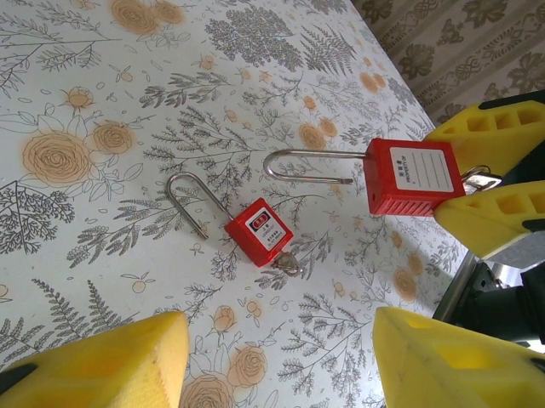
Q: Say the depth of the red padlock located at (257, 232).
(a) 57 millimeters
(b) 160 millimeters
(c) 95 millimeters
(d) 269 millimeters
A: d
Q: What is the depth separation between the spot at (232, 366) and the spot at (444, 286), the farther of the two?
(a) 26 millimeters
(b) 194 millimeters
(c) 51 millimeters
(d) 100 millimeters
A: b
Q: What's the distance from my viewpoint to the spot at (61, 41)?
(a) 875 millimeters
(b) 261 millimeters
(c) 478 millimeters
A: b
Q: Is the spot at (519, 298) set back farther from the camera than the spot at (45, 129)?
(a) No
(b) Yes
A: b
Q: If I'm looking through this camera, how far away is the spot at (6, 237)?
(a) 191 millimeters
(b) 314 millimeters
(c) 117 millimeters
A: a
